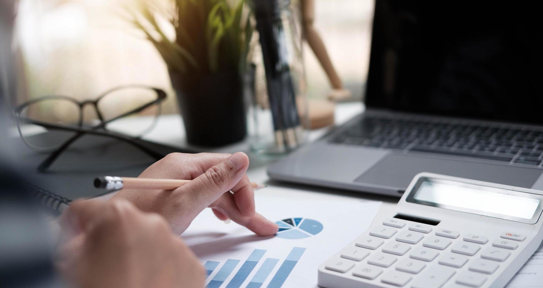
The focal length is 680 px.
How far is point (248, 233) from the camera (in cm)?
48.4
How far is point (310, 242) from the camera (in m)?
0.468
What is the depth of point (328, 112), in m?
0.705
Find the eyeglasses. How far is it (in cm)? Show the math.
Location: (76, 125)
Edge pixels: (18, 130), (159, 108)
Size in the image = sqrt((159 - 18)^2 + (130 - 108)^2) = 143 px
True size: about 14.6 cm
Depth = focal length * true size / size in the image = 680 * 14.6 / 143 = 69.4 cm
